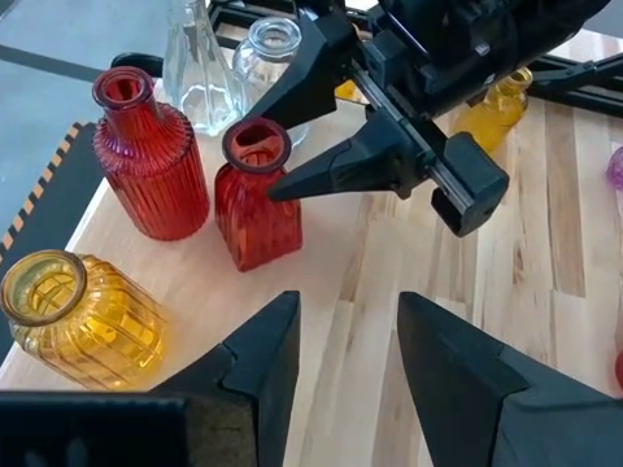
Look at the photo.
Operator: Does the yellow vase near (87, 319) lie more than 300 millimeters away from the gripper's fingertips in a direct line? Answer yes or no.
Robot: no
Operator: Is the ribbed red tumbler-shaped vase near (146, 138) left of the claw? Answer yes or no.
Robot: yes
Operator: Moving 100 millimeters along the pointing direction, do the gripper's fingertips undershoot the ribbed red tumbler-shaped vase near (146, 138)? Answer yes or no.
Robot: yes
Operator: To reach the ribbed red tumbler-shaped vase near (146, 138), which vertical direction in the picture must the yellow vase near (87, 319) travel?
Robot: up
